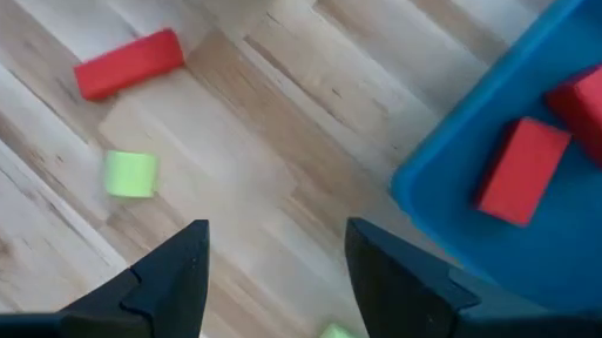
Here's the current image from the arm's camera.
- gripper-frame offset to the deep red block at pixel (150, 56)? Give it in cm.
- 7.6 centimeters left, 3.6 centimeters up and 17.6 centimeters forward
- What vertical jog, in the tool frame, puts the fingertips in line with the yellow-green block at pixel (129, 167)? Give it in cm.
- 3.5 centimeters down
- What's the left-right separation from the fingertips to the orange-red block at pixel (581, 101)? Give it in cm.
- 18.0 centimeters right
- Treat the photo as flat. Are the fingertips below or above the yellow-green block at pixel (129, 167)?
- below
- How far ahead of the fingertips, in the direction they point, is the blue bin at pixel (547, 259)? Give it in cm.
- 11.4 centimeters
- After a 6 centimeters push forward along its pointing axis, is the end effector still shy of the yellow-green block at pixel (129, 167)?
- yes
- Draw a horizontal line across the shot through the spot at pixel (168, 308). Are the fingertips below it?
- no
